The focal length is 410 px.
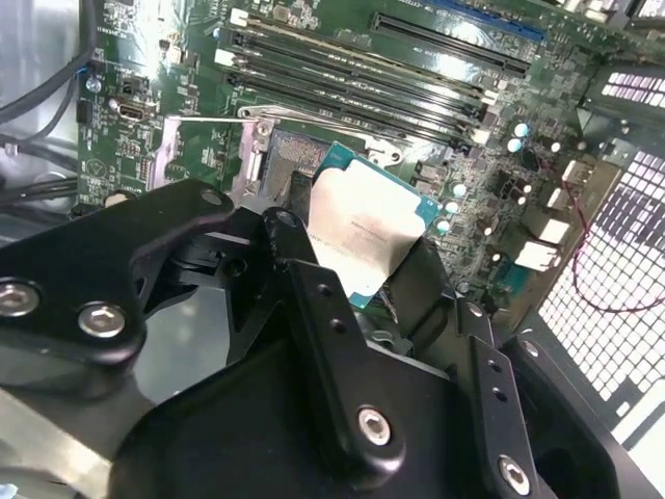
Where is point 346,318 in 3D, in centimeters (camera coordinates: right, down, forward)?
(0.3, 1.4, 8.2)

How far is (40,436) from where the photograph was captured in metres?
0.055

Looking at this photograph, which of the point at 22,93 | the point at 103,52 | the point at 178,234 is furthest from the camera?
the point at 22,93

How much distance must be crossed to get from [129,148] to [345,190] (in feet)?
0.588

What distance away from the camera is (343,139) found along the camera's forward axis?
0.832 ft

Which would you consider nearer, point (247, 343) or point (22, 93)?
point (247, 343)

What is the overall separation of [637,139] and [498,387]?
21.0 cm

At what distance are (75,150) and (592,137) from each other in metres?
0.331

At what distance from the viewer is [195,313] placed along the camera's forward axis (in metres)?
0.266

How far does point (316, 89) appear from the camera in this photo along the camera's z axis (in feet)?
0.786

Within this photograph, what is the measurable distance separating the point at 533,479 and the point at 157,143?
0.840ft

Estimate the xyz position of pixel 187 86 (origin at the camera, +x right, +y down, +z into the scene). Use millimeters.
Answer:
(-84, -94, 240)

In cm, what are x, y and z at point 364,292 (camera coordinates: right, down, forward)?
(1.3, 1.8, 16.0)

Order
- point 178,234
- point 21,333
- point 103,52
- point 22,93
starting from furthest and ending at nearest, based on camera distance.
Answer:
point 22,93
point 103,52
point 178,234
point 21,333

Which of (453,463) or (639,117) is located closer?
(453,463)

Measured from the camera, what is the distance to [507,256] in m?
0.282

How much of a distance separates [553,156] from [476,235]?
0.227 feet

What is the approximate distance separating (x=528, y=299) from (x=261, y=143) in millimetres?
208

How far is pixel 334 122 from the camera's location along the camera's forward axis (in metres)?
0.249

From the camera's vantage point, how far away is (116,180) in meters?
0.265

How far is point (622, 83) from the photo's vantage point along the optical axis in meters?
0.217

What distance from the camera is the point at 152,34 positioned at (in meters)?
0.227

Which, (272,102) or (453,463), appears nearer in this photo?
(453,463)
